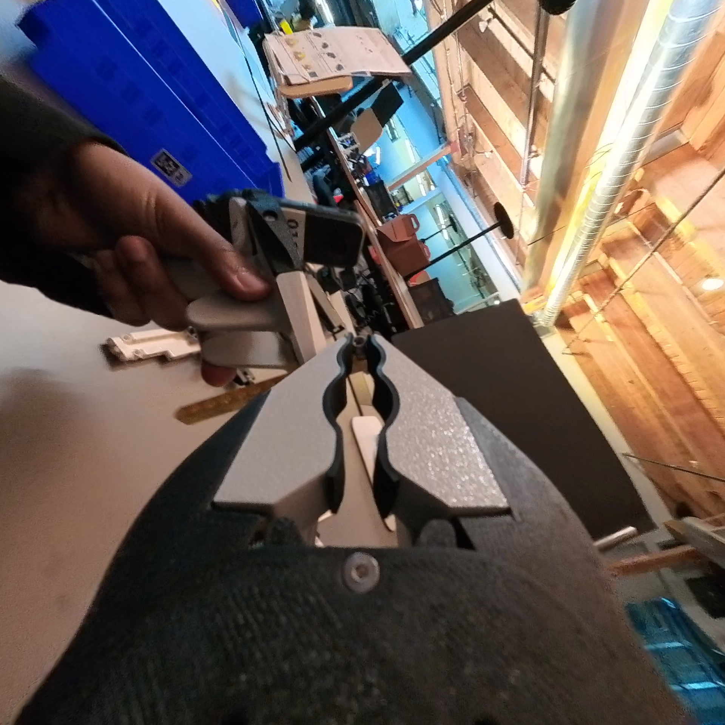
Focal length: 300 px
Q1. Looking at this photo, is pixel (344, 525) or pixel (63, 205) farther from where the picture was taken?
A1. Pixel (344, 525)

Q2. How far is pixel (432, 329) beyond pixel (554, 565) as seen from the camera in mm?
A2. 570 mm

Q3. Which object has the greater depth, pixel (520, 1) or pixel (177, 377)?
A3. Pixel (520, 1)

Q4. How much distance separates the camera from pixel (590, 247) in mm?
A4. 3559 mm

